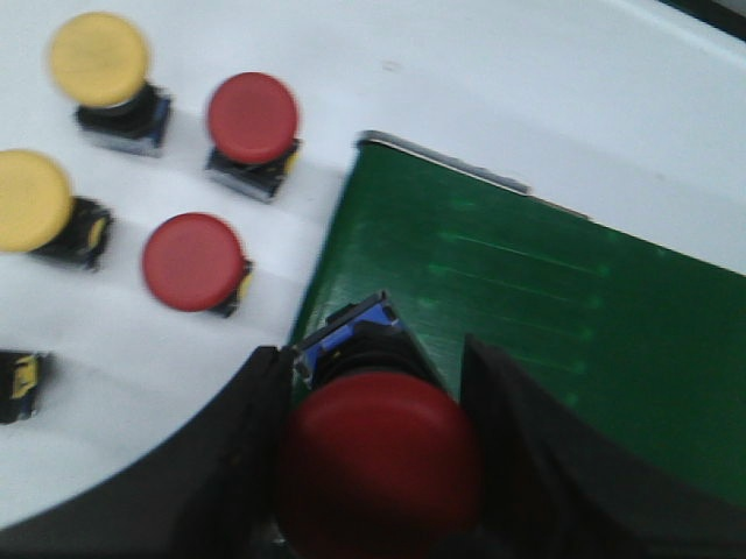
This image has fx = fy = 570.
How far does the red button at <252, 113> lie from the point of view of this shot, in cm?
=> 23.4 centimetres.
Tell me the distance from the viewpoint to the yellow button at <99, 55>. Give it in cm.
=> 22.4 centimetres.
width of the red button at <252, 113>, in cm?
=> 3.6 centimetres.
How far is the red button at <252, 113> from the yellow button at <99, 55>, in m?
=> 0.061 metres.
